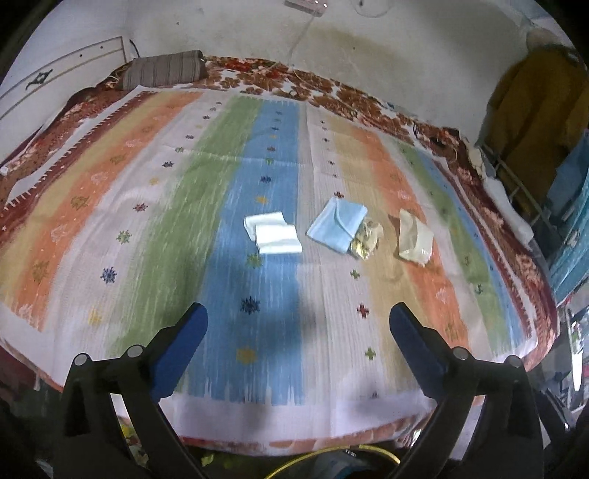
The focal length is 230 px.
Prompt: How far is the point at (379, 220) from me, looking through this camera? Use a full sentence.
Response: The estimated depth of the point at (379, 220) from the camera is 41.5cm.

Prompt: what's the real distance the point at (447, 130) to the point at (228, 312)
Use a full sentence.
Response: Between the point at (447, 130) and the point at (228, 312), the distance is 136.5cm.

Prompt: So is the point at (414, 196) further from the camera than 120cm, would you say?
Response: no

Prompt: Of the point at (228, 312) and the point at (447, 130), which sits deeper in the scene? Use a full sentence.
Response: Comparing the point at (447, 130) and the point at (228, 312), the more distant object is the point at (447, 130).

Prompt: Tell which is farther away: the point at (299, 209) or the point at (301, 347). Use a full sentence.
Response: Depth comparison of the point at (299, 209) and the point at (301, 347): the farther is the point at (299, 209).

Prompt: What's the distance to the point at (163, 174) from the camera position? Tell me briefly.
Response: The camera is separated from the point at (163, 174) by 33.3cm.

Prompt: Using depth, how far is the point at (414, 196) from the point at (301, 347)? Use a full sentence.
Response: Taking depth into account, the point at (414, 196) and the point at (301, 347) are 48.6cm apart.

